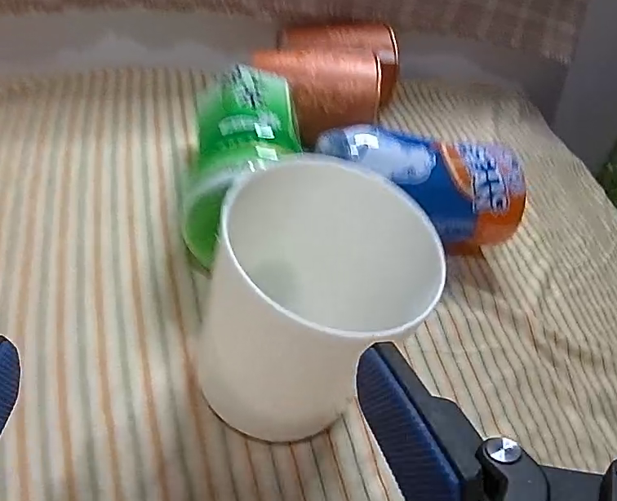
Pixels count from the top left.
(1) I'm wondering how far the surface at x=153, y=312 is from the surface at x=524, y=220. (in cm)
Solution: 28.4
(2) Less than 30 centimetres from the camera: is that where the surface at x=153, y=312 is?
Solution: yep
(3) Say whether the surface at x=86, y=239 sits closer to the lens than the surface at x=524, y=220 does.
Solution: yep
(4) Calculate the distance from the surface at x=407, y=33 to the surface at x=486, y=338. (in cm)
Solution: 28.4
(5) How far is the surface at x=532, y=278 from where the picture was taken (cm)?
Solution: 32.7
(6) Depth reading at the surface at x=407, y=33 (cm)?
Solution: 42.6
(7) So is the surface at x=486, y=338 further from the camera than 70 centimetres, would you say?
Solution: nope
